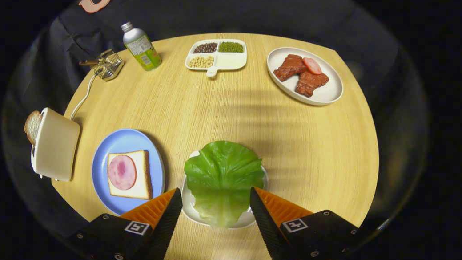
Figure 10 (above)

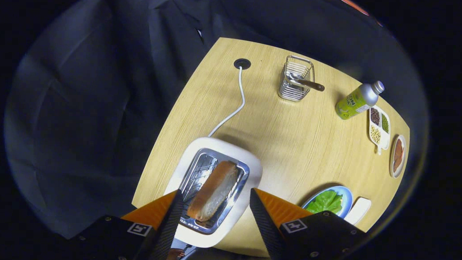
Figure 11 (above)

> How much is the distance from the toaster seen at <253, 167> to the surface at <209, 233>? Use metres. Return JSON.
{"value_m": 0.147}
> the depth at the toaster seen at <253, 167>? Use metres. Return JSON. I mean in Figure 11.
{"value_m": 0.203}
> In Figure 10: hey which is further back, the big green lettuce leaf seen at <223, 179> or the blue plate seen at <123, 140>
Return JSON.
{"value": "blue plate"}
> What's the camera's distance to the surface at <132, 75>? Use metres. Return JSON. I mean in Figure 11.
{"value_m": 0.527}
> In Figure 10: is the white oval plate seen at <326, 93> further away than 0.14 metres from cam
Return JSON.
{"value": true}
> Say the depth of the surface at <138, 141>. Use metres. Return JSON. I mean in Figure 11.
{"value_m": 0.641}
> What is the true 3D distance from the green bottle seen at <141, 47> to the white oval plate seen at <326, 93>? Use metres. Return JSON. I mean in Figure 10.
{"value_m": 0.476}
